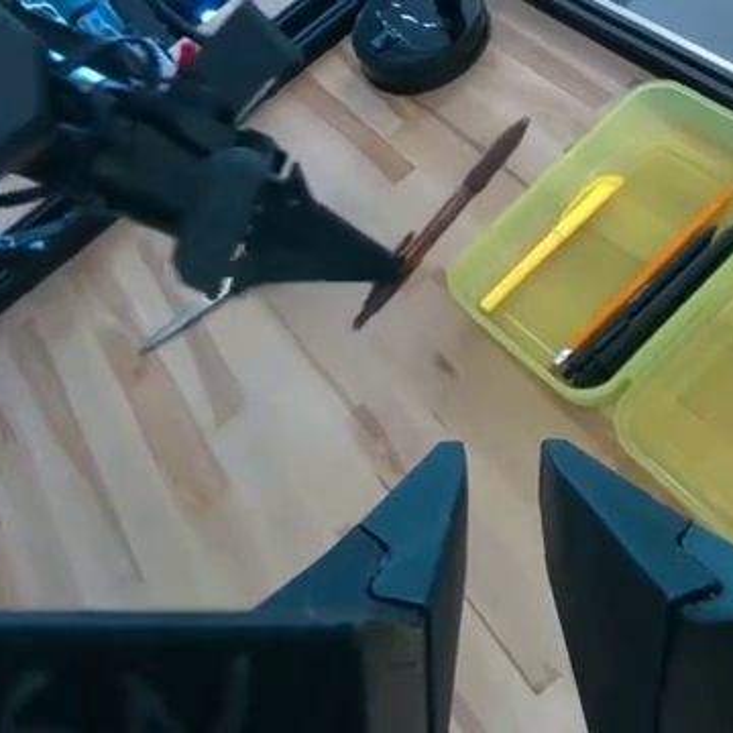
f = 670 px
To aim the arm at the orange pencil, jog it 17.2 cm right and 0.4 cm up.
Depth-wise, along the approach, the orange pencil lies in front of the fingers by 35.9 cm.
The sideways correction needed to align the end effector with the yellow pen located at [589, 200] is 8.6 cm right.
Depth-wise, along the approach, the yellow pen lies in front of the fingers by 38.5 cm.
